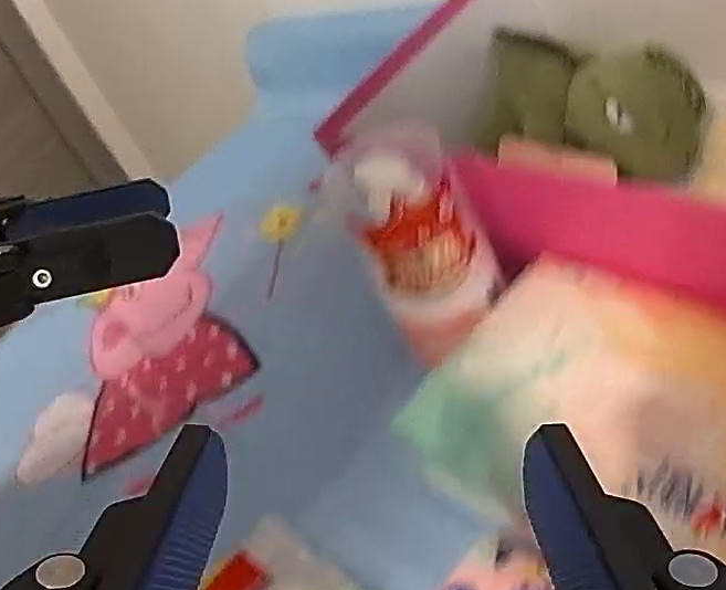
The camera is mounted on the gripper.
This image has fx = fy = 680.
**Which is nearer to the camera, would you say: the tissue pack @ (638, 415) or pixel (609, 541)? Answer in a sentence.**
Pixel (609, 541) is the nearer one.

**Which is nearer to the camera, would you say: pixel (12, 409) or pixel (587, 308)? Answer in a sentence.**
Pixel (587, 308) is the nearer one.

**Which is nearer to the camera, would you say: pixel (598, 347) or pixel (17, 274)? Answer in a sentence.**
Pixel (17, 274) is the nearer one.

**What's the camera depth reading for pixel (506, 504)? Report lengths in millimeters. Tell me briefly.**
187 millimetres, roughly.

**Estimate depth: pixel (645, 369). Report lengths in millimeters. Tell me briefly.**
About 187 millimetres from the camera.

